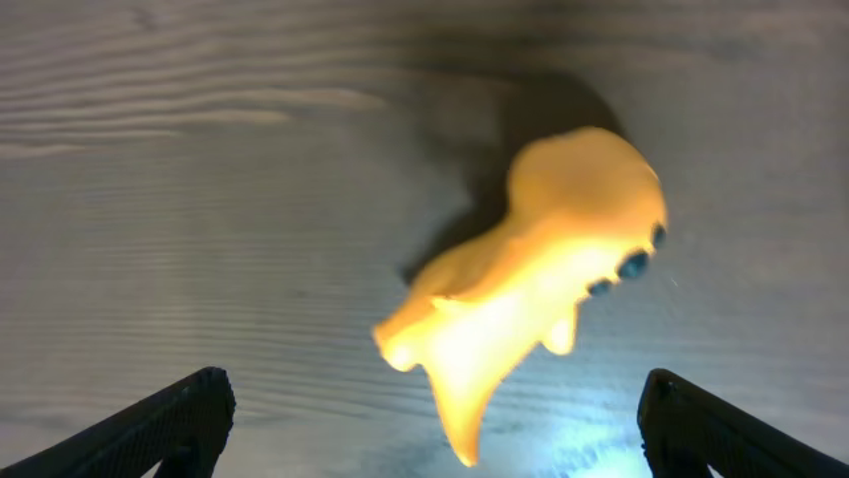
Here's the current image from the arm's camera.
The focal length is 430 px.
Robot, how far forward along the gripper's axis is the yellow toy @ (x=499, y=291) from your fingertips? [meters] 0.066
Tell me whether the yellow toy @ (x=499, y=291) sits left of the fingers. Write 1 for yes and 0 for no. 0
